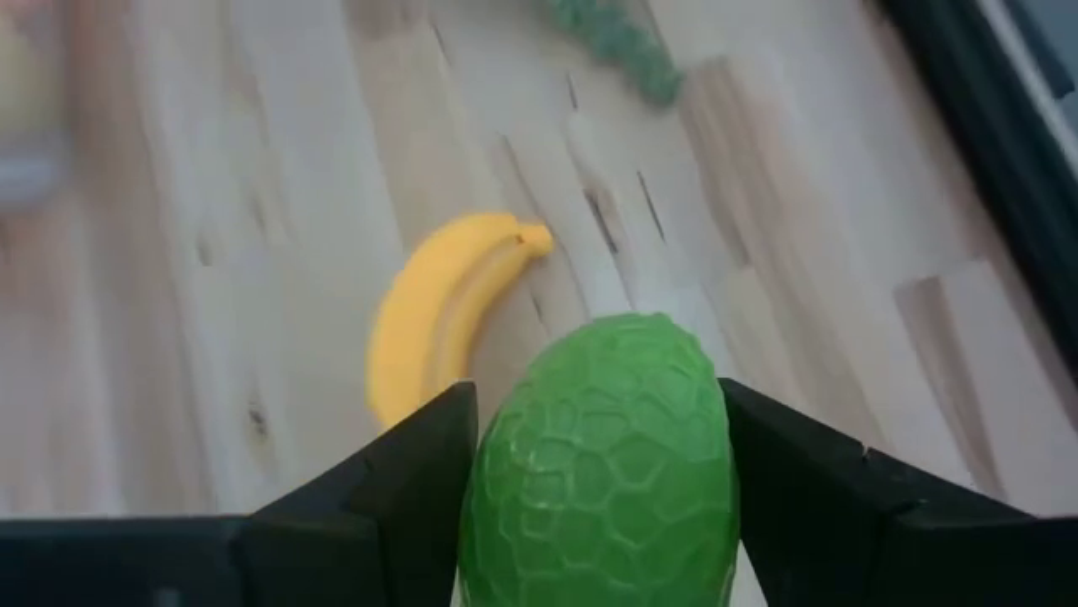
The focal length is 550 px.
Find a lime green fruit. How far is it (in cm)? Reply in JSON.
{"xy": [600, 520], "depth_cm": 7.1}
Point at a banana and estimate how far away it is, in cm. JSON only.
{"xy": [474, 255], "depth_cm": 19.1}
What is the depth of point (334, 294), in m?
0.220
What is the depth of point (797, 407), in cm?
20.4
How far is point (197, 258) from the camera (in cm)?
22.6
